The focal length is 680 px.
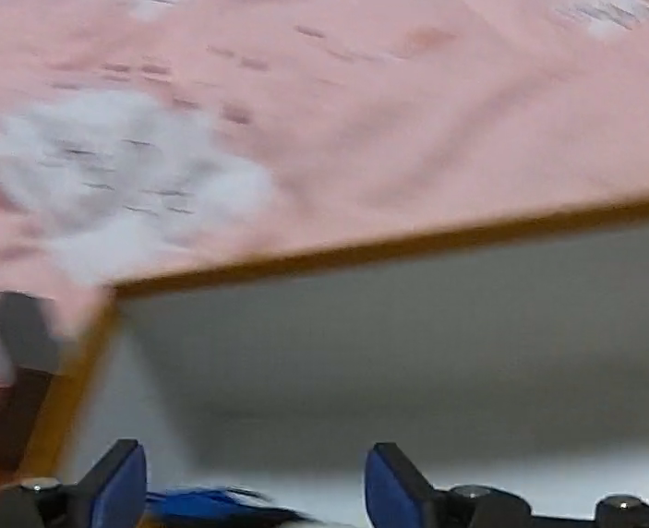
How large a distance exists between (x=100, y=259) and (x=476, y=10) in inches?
17.44

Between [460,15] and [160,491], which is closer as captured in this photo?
[160,491]

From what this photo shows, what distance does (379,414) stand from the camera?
13.65 inches

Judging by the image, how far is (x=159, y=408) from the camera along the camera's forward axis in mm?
328

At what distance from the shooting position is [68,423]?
0.271m

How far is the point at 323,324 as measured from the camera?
308 mm

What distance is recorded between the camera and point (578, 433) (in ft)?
0.983

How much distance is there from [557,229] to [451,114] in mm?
200

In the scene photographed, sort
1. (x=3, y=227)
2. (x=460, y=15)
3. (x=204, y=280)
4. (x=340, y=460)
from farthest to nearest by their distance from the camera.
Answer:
1. (x=460, y=15)
2. (x=3, y=227)
3. (x=340, y=460)
4. (x=204, y=280)

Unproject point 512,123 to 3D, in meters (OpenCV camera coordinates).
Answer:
(0.120, -0.089, 0.422)

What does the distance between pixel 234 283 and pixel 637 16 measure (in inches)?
20.70

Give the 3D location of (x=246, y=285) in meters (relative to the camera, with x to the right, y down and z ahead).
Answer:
(-0.034, 0.009, 0.297)

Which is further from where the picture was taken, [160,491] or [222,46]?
[222,46]

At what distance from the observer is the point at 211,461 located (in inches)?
14.12

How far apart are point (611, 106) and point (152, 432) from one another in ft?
1.112

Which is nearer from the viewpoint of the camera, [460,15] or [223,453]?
[223,453]

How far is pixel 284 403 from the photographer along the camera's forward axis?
35.9 centimetres

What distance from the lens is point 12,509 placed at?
0.083 meters

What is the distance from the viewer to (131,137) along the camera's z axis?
520 millimetres

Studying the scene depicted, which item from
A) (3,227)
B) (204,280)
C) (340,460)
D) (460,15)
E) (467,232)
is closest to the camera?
(467,232)

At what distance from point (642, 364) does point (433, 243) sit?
12.6 centimetres

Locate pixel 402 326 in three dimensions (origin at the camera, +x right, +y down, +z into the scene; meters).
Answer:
(0.034, 0.027, 0.302)

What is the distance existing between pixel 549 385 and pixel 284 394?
13.4 cm
